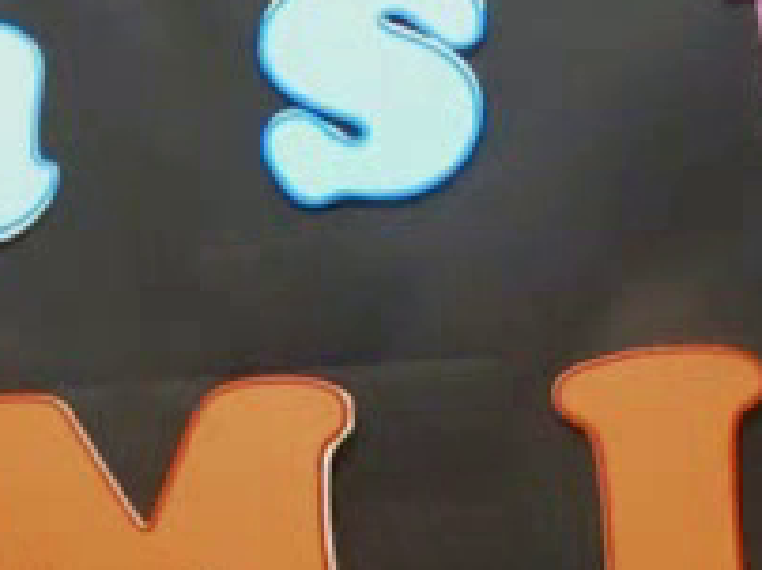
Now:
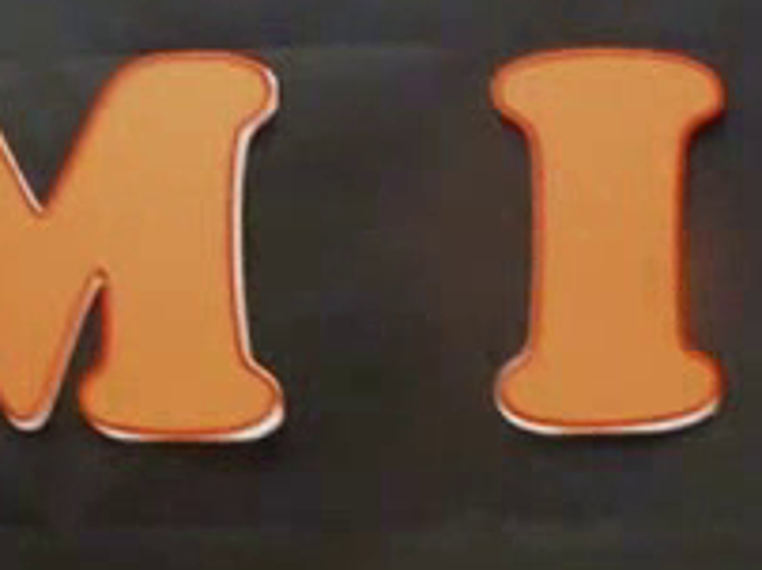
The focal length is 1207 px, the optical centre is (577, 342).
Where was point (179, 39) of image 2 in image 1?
[257, 360]
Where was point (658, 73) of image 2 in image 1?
[705, 366]
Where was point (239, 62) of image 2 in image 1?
[316, 384]
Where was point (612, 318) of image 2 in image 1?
out of view
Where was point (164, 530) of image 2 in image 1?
out of view
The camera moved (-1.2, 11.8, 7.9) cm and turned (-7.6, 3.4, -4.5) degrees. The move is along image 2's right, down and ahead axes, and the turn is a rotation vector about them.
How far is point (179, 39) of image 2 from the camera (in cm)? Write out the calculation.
In image 1: (257, 360)
Lens distortion: too large to triangulate
Depth by eye ≈ 83.6 cm
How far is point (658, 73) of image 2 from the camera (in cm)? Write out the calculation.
In image 1: (705, 366)
Lens distortion: too large to triangulate
Depth by eye ≈ 86.0 cm
